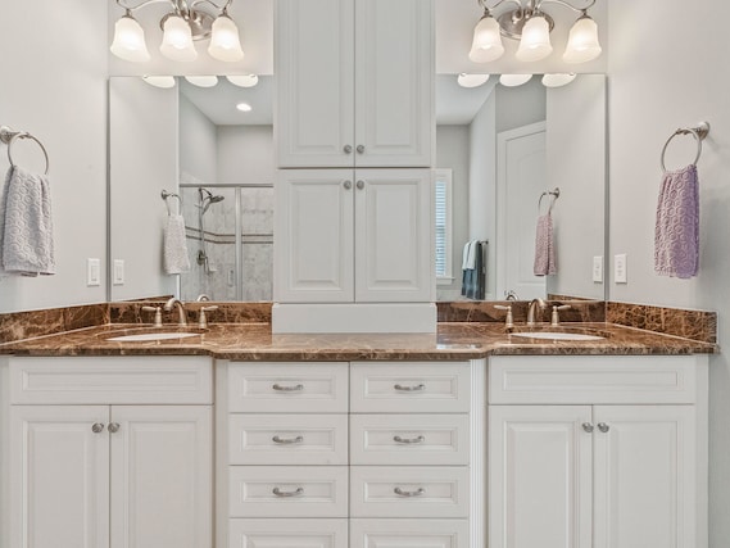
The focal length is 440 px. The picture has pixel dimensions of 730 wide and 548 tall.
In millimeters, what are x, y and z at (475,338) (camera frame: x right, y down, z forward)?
(414, 242, 1684)

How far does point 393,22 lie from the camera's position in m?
1.80

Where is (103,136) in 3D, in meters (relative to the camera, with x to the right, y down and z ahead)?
(-1.22, -0.64, 2.01)

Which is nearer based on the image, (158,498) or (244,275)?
(158,498)

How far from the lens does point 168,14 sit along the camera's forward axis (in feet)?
6.63

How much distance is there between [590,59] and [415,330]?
1.50 m

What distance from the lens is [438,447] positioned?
1.41m

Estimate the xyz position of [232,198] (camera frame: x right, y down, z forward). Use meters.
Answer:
(-0.62, -0.35, 2.04)

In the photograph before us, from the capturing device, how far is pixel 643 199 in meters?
1.85

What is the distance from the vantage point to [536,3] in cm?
206

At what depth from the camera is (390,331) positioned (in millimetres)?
1826

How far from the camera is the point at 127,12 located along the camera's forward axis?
199 cm

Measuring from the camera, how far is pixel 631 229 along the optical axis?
192 cm

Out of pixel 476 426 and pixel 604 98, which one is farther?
pixel 604 98

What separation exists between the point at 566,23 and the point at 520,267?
1177 mm

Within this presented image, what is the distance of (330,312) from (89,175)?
1234 millimetres

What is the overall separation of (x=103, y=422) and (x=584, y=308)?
2043mm

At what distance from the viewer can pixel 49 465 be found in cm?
141

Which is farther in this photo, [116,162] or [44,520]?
[116,162]

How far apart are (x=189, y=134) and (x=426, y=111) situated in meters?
1.11

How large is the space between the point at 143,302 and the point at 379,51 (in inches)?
61.3
